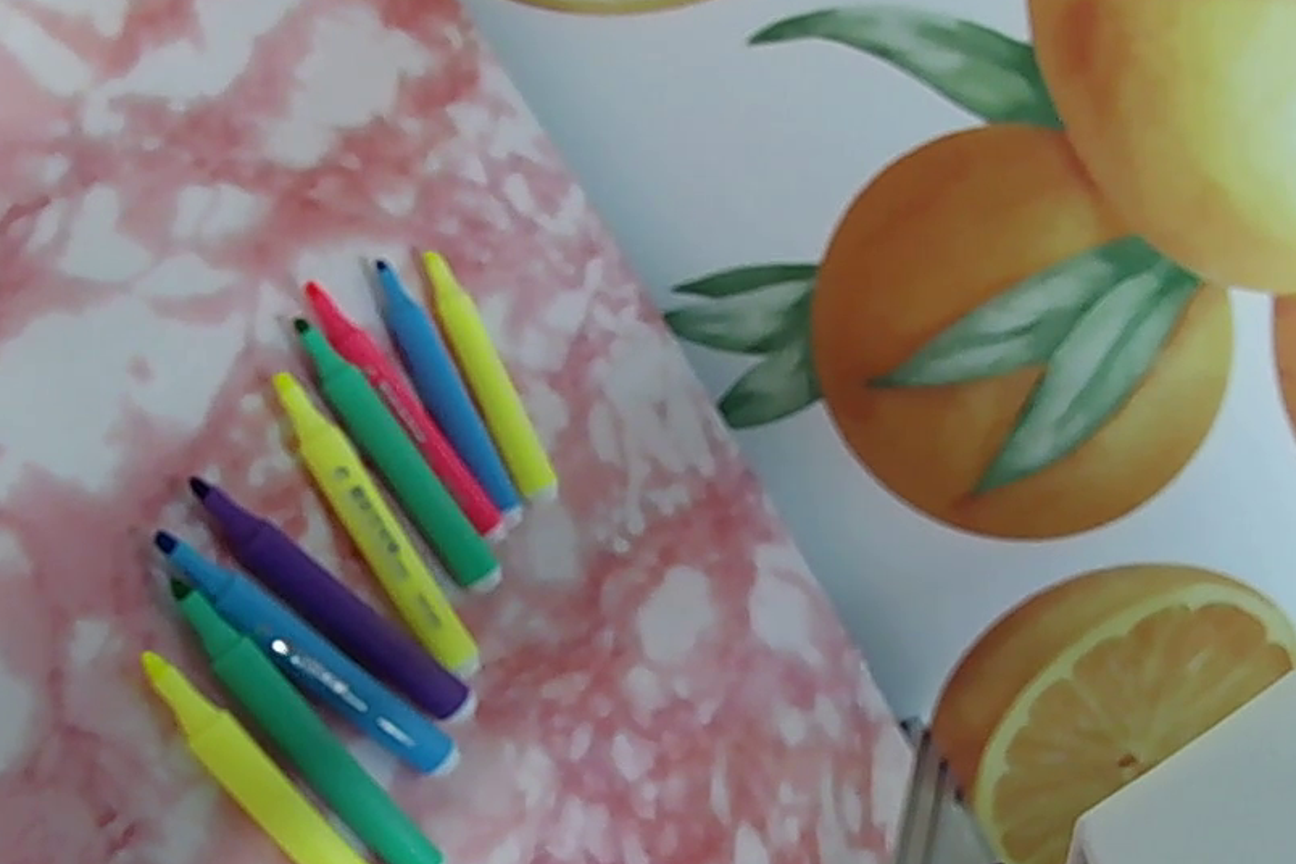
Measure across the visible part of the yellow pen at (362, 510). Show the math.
True size ≈ 12.2 cm
Edge pixels: (277, 374), (466, 676)
Apparent size = sqrt((466 - 277)^2 + (676 - 374)^2) = 356 px
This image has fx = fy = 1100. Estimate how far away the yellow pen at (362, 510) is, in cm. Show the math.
Distance = focal length * true size / apparent size = 1100 * 12.2 / 356 = 37.7 cm
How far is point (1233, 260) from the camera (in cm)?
55.9
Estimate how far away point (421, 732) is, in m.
0.341
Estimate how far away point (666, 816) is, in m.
0.455
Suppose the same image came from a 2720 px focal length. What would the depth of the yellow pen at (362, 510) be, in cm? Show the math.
Distance = focal length * true size / apparent size = 2720 * 12.2 / 356 = 93.2 cm
